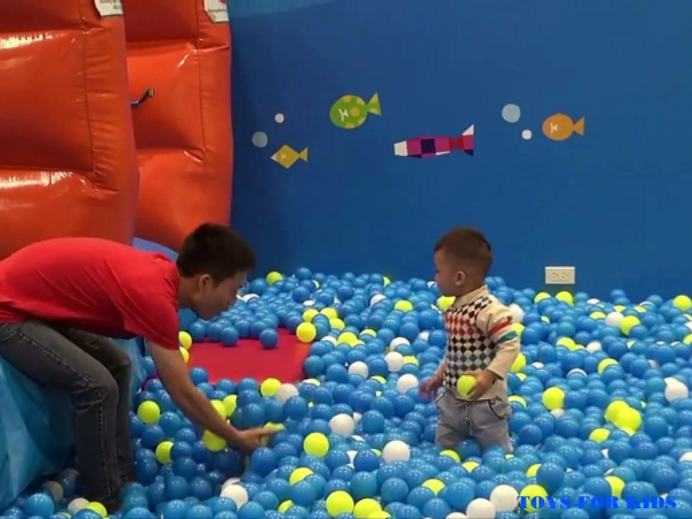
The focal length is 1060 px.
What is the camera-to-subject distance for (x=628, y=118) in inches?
157

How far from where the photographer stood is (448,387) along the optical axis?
259 cm

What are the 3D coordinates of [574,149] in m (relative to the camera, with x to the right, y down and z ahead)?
(0.87, -0.42, 4.05)

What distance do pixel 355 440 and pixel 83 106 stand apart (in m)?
1.15

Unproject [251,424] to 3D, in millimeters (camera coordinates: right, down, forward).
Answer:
(-234, 410, 2636)

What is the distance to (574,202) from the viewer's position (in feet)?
13.4

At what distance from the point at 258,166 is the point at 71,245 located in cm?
205

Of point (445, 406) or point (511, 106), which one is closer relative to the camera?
point (445, 406)

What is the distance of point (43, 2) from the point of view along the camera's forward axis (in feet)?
9.26

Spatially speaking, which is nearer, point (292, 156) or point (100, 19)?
point (100, 19)

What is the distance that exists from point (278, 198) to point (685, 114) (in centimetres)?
162

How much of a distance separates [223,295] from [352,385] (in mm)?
816

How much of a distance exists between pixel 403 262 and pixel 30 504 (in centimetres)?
231

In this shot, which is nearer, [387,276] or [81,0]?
[81,0]

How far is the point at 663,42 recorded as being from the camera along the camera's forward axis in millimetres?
3914

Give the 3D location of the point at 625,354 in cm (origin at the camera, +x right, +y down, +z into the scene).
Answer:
(86, 29, 328)

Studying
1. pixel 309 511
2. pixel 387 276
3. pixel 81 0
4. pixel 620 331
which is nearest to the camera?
pixel 309 511

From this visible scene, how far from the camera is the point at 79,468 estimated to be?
92.8 inches

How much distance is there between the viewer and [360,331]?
3.63 m

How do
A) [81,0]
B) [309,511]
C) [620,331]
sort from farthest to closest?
[620,331], [81,0], [309,511]

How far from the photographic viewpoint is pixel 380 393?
2.90m

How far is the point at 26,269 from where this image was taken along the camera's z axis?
2393 mm

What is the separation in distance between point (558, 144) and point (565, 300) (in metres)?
0.59
